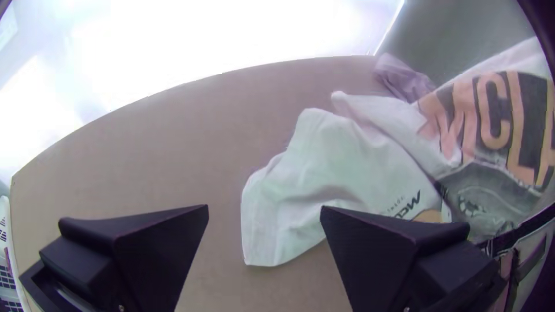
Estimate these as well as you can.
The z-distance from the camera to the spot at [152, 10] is 31.5 centimetres.
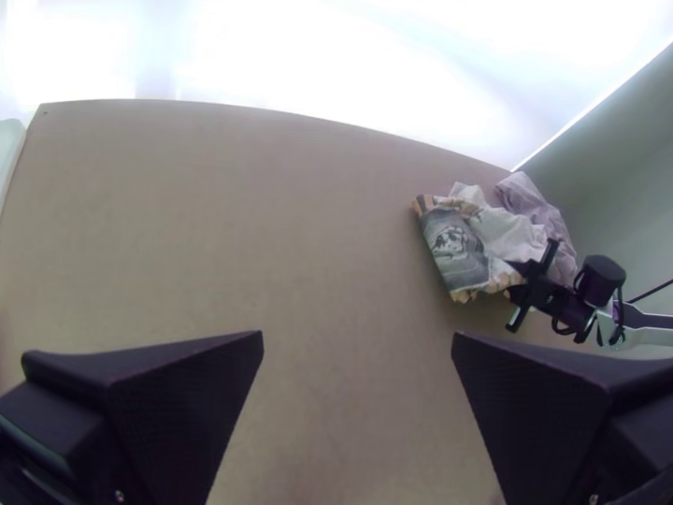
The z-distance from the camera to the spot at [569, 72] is 70.2 centimetres.
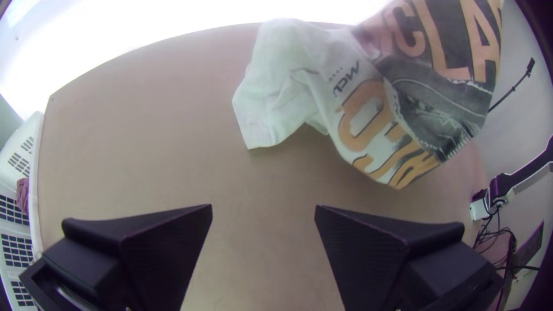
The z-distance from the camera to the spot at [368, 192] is 26.6 centimetres.
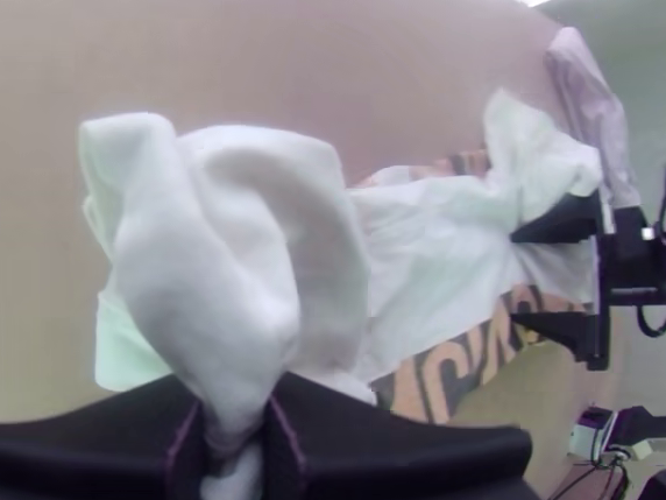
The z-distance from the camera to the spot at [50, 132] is 16.2 centimetres.
